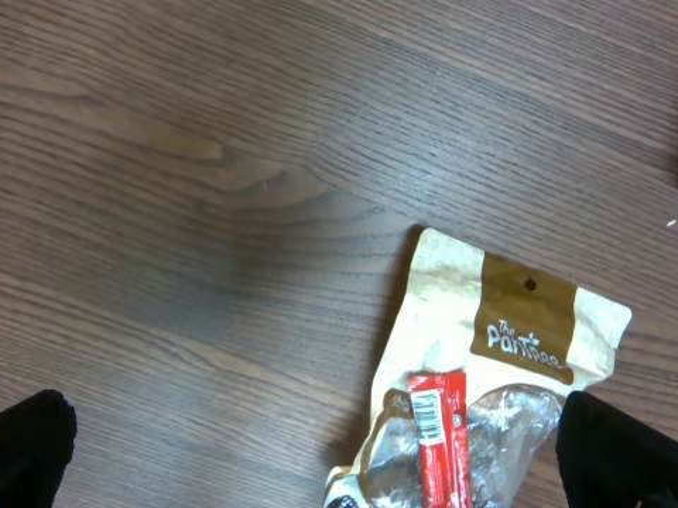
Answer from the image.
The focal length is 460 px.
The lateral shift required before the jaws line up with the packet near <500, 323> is 0.112 m to the right.
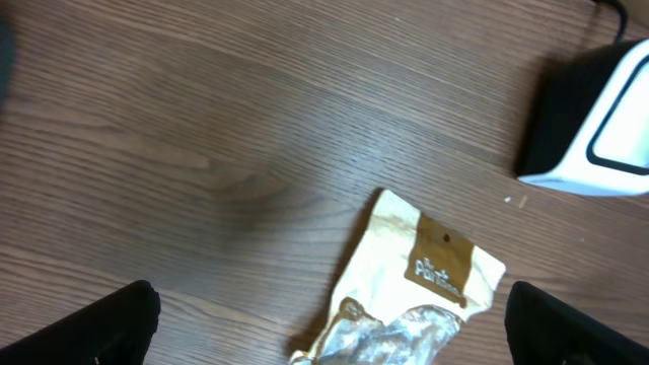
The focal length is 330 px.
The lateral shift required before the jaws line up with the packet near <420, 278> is 0.081 m to the right.
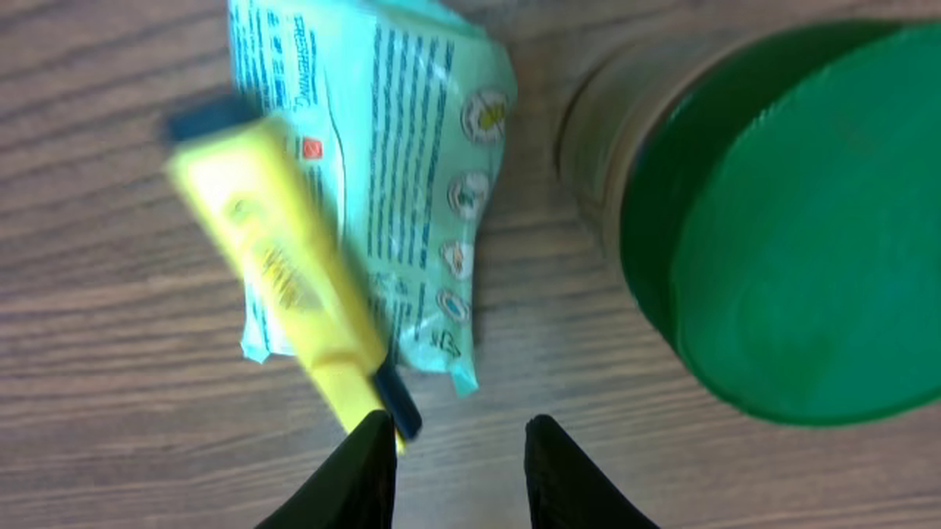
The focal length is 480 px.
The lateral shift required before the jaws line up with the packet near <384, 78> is 0.018 m to the left.
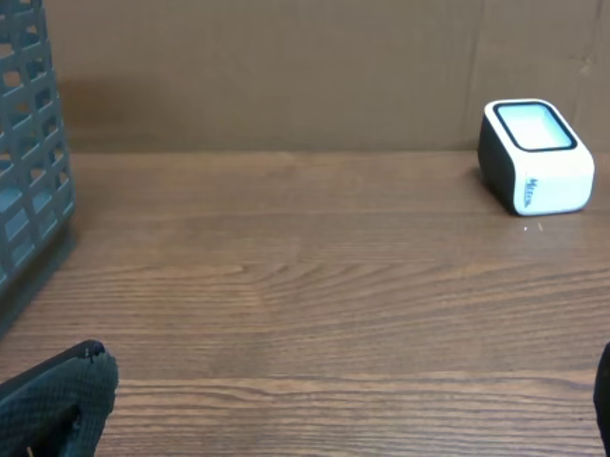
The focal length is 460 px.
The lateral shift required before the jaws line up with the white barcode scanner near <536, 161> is 0.190 m to the right.
